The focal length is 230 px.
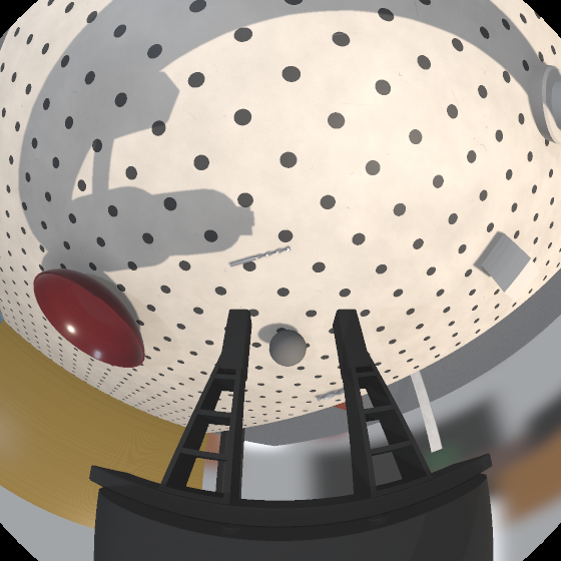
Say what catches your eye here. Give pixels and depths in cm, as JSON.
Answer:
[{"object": "block", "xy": [510, 267], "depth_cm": 16.1}, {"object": "bowl", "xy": [89, 317], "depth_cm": 25.9}, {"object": "ball", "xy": [288, 348], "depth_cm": 23.7}]

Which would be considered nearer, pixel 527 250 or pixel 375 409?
pixel 375 409

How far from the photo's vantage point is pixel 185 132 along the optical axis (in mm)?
131

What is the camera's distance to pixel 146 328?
275 millimetres

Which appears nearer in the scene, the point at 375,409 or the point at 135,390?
the point at 375,409

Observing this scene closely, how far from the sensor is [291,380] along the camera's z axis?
36.0 centimetres

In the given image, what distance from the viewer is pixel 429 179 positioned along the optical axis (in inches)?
5.89

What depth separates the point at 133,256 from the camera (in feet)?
0.654

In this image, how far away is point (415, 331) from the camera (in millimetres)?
280

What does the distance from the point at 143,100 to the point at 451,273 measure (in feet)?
1.098

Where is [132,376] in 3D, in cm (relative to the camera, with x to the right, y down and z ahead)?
(-31.4, 20.3, 39.2)

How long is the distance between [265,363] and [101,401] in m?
0.620

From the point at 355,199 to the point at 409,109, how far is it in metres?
0.086

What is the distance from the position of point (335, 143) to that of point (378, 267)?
12.3 centimetres

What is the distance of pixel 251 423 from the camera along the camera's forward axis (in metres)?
0.558

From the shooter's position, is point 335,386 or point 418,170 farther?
point 335,386

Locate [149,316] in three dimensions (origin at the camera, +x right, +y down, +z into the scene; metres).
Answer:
(-0.165, 0.045, 0.258)

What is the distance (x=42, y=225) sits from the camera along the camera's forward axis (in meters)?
0.164
